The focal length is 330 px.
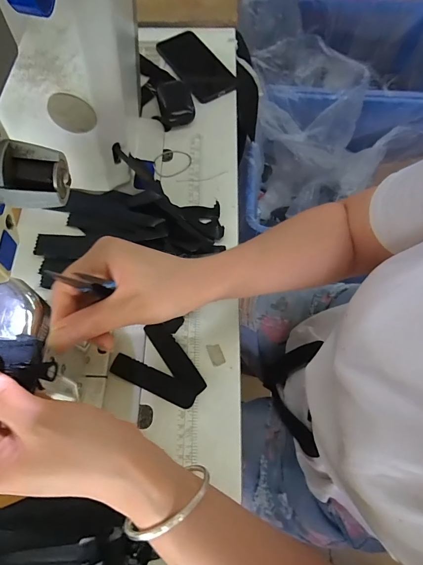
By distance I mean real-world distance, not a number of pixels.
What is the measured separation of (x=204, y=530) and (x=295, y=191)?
2.806 feet

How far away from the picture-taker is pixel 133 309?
0.229 m

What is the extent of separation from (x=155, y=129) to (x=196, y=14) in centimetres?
31.4

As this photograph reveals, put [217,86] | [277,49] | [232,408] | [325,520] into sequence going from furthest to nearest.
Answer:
1. [277,49]
2. [217,86]
3. [325,520]
4. [232,408]

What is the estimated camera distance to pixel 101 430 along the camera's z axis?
0.193m

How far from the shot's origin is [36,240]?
1.404 feet

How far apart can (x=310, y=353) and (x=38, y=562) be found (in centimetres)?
37.9

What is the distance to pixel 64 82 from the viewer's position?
0.308 meters

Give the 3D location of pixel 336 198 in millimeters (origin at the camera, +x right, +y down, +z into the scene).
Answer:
(230, -155, 606)

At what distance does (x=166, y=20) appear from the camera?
0.646 metres

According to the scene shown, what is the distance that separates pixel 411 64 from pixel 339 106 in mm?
656

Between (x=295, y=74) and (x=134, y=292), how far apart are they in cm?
84.5

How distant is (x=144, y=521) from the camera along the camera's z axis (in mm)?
201

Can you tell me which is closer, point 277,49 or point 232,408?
point 232,408

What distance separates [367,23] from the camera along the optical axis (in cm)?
100.1

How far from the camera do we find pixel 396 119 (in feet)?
2.743

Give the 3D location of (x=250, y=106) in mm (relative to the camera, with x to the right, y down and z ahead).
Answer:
(70, -316, 590)

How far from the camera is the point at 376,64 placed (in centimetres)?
110.9

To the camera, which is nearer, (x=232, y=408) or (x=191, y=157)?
(x=232, y=408)

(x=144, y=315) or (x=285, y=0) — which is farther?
(x=285, y=0)

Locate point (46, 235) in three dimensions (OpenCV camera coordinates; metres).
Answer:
(-0.214, -0.061, 0.428)

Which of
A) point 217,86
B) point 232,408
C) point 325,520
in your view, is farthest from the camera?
point 217,86

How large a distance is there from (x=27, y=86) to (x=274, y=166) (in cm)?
80.0
